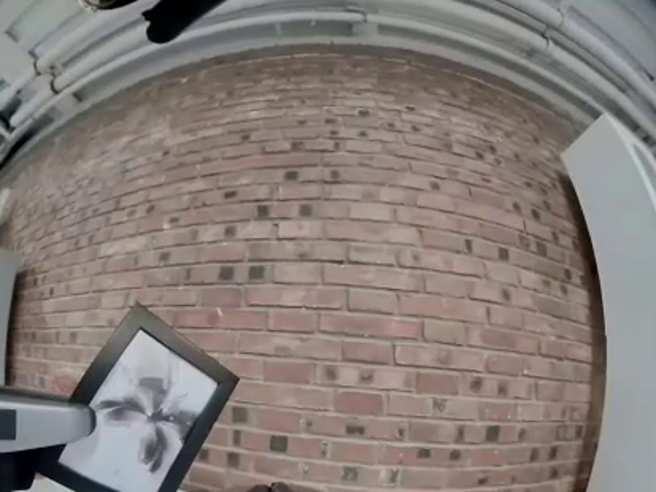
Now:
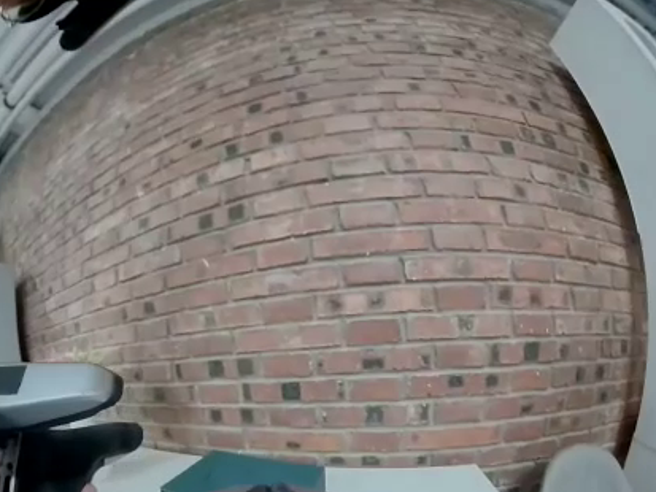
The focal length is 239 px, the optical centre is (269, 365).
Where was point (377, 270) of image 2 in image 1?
[371, 351]
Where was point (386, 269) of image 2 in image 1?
[380, 351]
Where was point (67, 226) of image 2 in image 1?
[84, 233]
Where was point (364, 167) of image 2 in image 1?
[377, 257]
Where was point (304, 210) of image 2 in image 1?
[318, 285]
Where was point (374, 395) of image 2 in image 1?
[351, 457]
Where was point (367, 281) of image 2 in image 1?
[362, 359]
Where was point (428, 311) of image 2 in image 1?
[408, 392]
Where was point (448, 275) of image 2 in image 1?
[431, 363]
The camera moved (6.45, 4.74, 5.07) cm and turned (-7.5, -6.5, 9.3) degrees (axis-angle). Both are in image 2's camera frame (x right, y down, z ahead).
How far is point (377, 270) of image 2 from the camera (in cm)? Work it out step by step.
Same point in image 1: (371, 351)
Lens distortion: too large to triangulate
Depth ≈ 43.9 cm
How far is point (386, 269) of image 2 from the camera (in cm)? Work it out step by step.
Same point in image 1: (380, 351)
Lens distortion: too large to triangulate
Depth ≈ 43.3 cm
